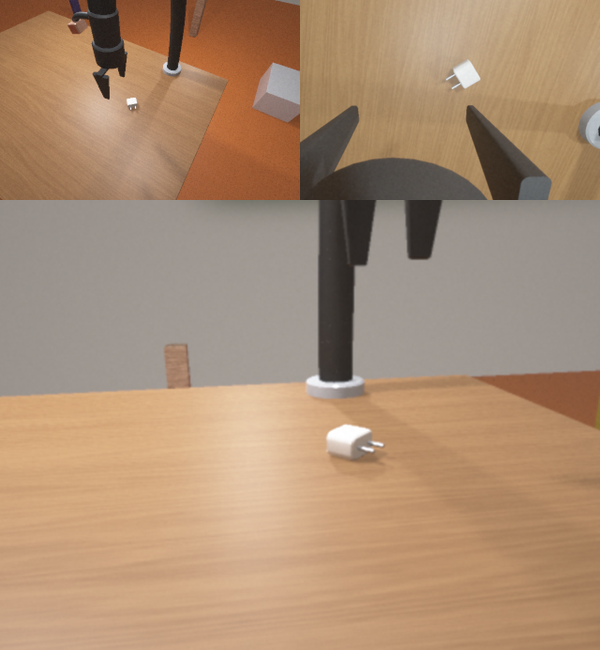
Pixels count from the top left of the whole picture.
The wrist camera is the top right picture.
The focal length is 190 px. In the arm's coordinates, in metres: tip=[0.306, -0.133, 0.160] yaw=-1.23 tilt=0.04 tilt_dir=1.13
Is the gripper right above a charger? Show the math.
Charger: pixel (465, 74)
Where the gripper would land: (420, 67)
Error right in the image ≈ 0.073 m
Error up in the image ≈ -0.006 m
Image right, in the arm's axes = (cos(yaw), sin(yaw)) = (cos(-1.23), sin(-1.23)) = (0.334, -0.942)
Image up, in the arm's axes = (-sin(yaw), cos(yaw)) = (0.942, 0.334)
Move = error right · image right + error up · image up = 0.073 · (0.334, -0.942) + (-0.006) · (0.942, 0.334) = (0.019, -0.071) m
Goal = tip + move = (0.306, -0.133) + (0.019, -0.071) = (0.325, -0.204) m
Length of the move = √(0.019² + (-0.071)²) = 0.073 m
Lined up (within 0.02 m)? 0.073 ≥ 0.02, so no
